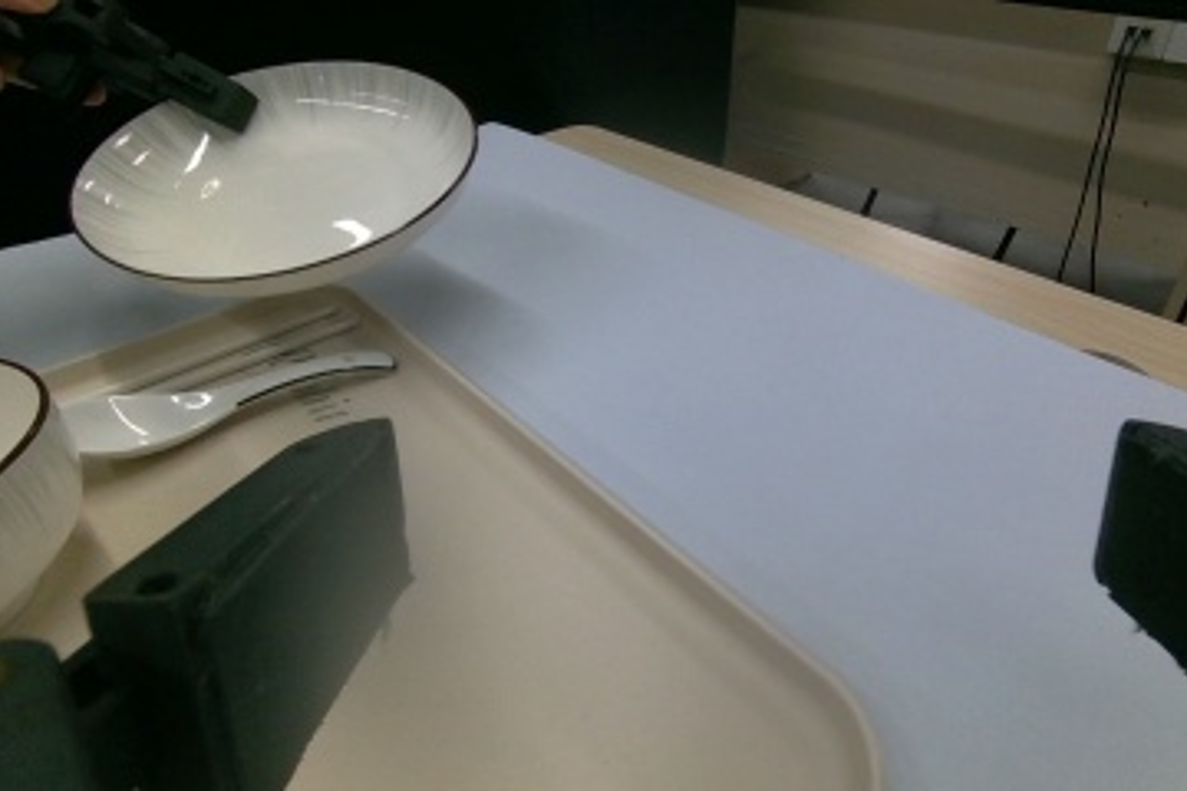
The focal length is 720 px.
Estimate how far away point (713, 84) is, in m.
1.39
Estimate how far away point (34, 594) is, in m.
0.24
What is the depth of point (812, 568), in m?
0.25
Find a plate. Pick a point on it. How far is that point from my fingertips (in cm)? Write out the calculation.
Where the fingertips would meet: pixel (742, 436), depth ≈ 11.2 cm
Plate: pixel (278, 176), depth ≈ 37.9 cm
Forward = object depth - fingertip depth = 37.9 - 11.2 = 26.7 cm
Right of the fingertips ≈ -22.5 cm
Down from the fingertips ≈ -12.3 cm
Total distance = sqrt(forward^2 + right^2 + down^2) = sqrt(26.7^2 + (-22.5)^2 + (-12.3)^2) = 37.0 cm
